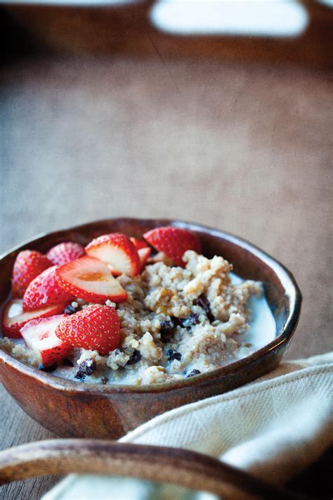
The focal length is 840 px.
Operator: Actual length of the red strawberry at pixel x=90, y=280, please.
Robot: I'd put the red strawberry at pixel x=90, y=280 at 1.3 inches.
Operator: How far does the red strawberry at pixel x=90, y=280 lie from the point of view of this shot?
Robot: About 15.4 inches from the camera.
